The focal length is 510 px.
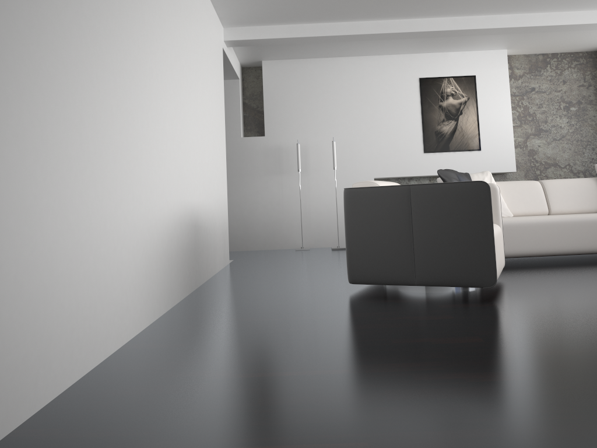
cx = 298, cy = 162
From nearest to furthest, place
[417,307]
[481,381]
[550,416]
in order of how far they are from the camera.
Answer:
[550,416]
[481,381]
[417,307]

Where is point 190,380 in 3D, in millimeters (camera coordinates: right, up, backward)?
(-358, -725, -1710)

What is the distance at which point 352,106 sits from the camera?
22.3 ft

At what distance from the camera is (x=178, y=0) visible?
3508 mm

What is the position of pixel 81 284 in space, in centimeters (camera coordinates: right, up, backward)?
(-77, -43, -182)

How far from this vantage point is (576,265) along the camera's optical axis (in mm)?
4000

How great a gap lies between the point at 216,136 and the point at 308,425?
3.66 meters

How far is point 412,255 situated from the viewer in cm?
310

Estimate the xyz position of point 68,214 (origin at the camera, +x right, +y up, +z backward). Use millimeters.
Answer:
(-780, -178, -1741)

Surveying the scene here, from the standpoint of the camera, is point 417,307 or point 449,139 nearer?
point 417,307

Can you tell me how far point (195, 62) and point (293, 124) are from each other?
2.90 m

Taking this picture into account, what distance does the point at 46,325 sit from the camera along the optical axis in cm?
157

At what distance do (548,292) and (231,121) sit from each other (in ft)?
15.3

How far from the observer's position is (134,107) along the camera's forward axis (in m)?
2.48

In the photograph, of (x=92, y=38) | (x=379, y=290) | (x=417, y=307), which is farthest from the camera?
(x=379, y=290)

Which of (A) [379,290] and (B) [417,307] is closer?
(B) [417,307]

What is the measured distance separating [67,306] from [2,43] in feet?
2.82

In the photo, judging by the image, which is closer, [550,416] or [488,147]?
[550,416]

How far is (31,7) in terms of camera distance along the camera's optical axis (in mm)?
1560

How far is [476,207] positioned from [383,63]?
4.18 m

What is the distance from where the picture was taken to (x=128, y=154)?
2365 mm

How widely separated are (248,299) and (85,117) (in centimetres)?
167

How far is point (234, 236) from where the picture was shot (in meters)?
6.67
